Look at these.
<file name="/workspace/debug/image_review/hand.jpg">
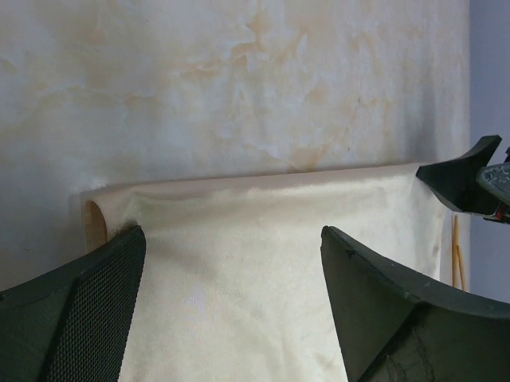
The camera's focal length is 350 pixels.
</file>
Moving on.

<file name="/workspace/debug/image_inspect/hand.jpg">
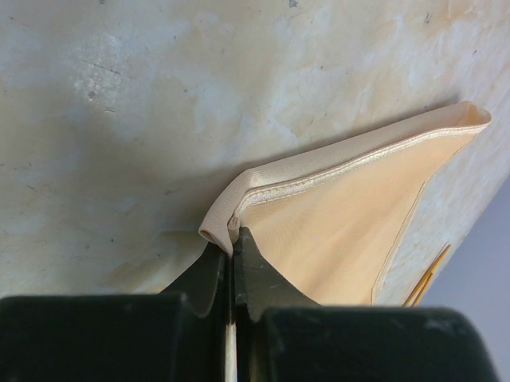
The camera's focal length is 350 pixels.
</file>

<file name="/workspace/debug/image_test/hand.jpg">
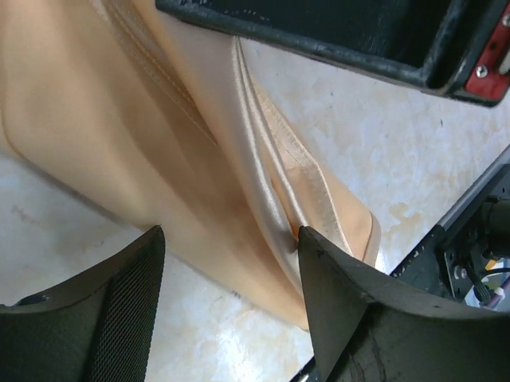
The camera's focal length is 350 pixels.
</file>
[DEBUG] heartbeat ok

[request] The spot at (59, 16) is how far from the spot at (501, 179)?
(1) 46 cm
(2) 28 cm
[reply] (1)
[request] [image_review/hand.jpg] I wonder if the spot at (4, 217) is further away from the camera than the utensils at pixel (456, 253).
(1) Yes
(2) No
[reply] (2)
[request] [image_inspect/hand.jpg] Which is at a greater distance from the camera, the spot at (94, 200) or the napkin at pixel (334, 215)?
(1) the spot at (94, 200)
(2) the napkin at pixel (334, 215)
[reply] (2)
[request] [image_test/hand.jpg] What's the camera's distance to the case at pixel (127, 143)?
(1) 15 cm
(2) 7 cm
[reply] (1)
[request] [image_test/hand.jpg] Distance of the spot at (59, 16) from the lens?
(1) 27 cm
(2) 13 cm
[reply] (2)
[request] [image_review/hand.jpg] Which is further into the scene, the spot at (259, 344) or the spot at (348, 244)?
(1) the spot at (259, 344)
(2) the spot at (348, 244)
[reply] (1)
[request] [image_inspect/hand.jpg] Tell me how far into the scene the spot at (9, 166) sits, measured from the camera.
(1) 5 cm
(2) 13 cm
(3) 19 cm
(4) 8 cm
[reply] (4)
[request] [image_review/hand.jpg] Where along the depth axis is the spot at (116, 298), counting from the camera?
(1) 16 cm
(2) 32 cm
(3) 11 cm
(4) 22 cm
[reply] (3)
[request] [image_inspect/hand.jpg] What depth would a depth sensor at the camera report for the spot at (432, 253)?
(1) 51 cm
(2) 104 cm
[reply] (1)
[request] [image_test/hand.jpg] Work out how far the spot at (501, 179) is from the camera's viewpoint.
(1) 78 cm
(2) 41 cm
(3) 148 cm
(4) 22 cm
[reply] (2)
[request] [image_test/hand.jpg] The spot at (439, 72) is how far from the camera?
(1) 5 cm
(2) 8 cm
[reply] (2)
